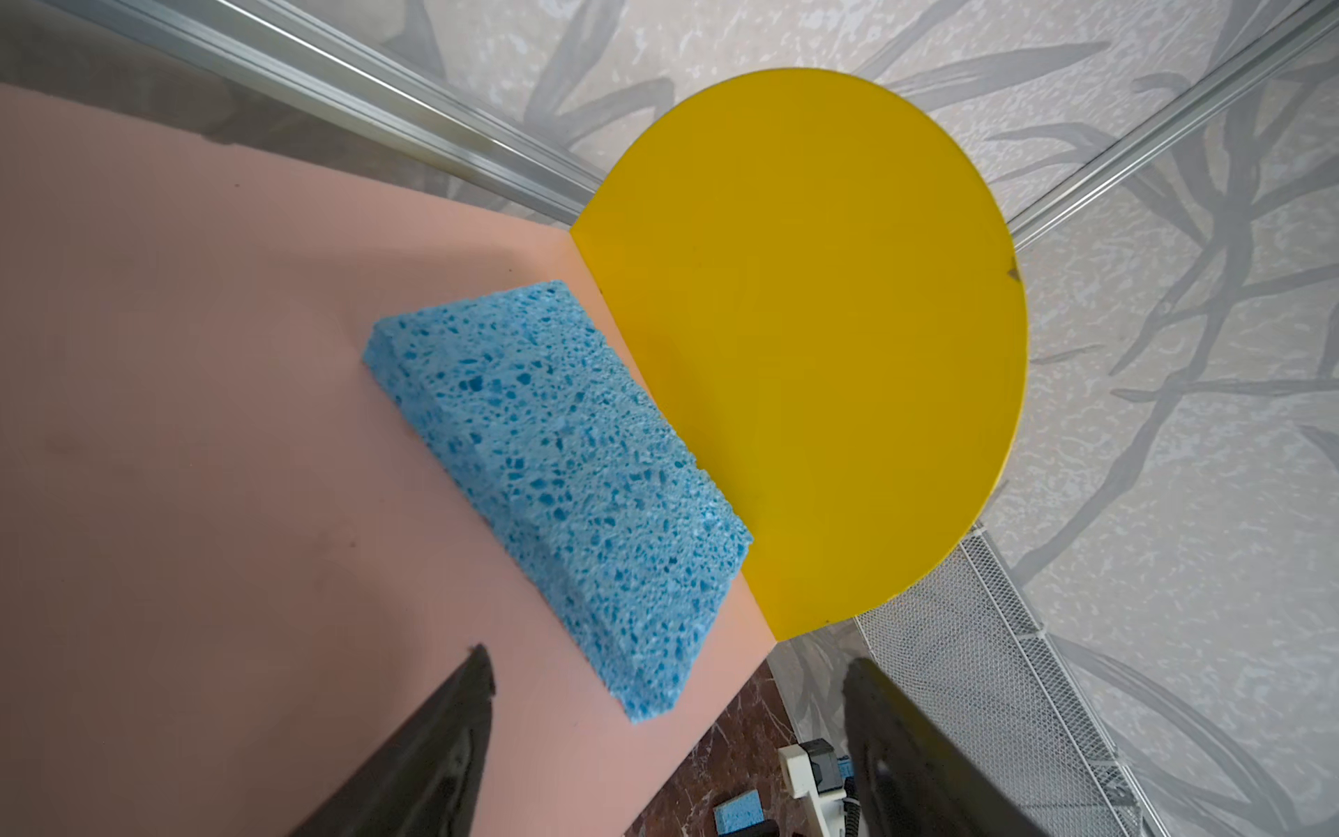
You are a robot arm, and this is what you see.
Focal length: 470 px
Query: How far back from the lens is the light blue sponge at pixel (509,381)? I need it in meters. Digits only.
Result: 0.138
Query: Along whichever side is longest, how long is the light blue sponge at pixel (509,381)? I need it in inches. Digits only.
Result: 4.7
